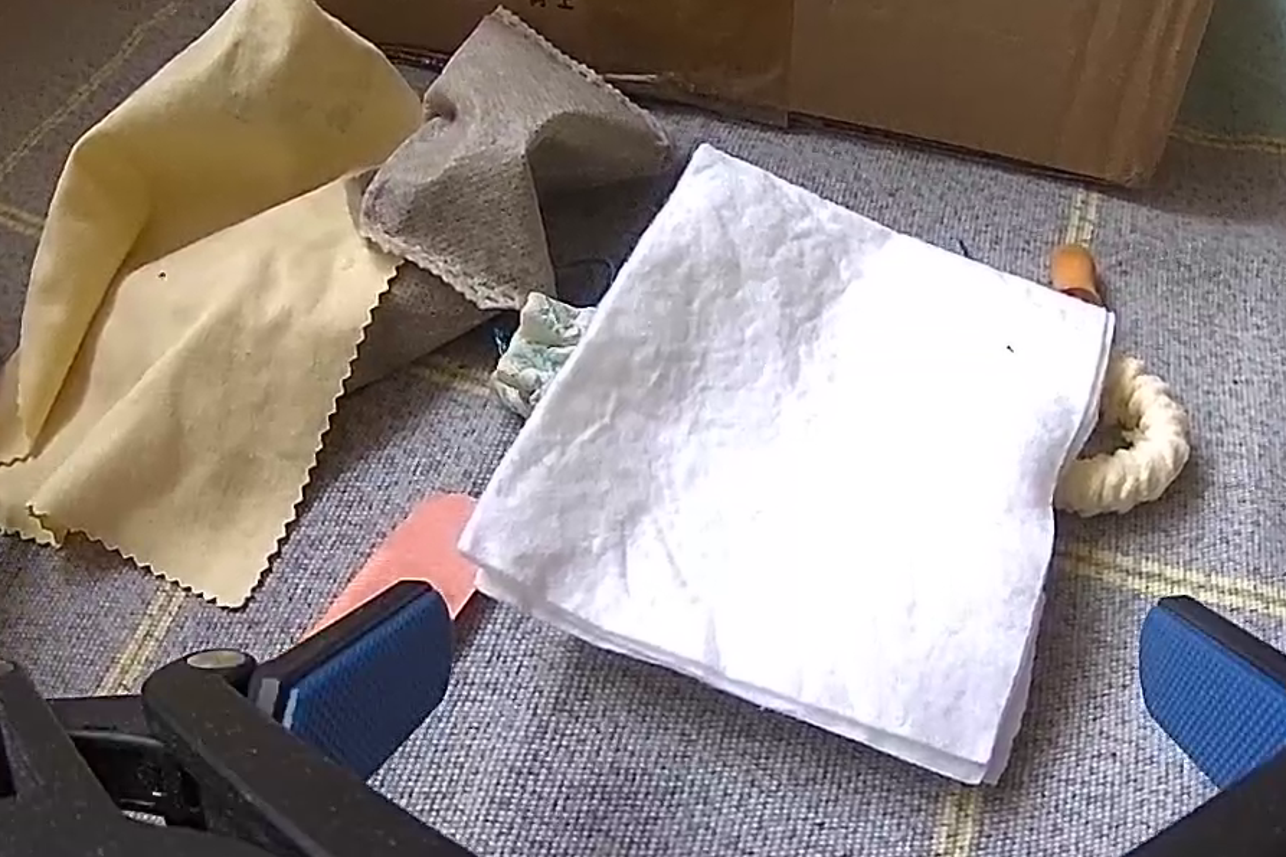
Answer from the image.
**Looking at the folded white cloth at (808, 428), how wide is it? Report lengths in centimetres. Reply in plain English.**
The folded white cloth at (808, 428) is approximately 9cm in width.

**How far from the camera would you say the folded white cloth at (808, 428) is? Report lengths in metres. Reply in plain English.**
The camera is separated from the folded white cloth at (808, 428) by 0.20m.

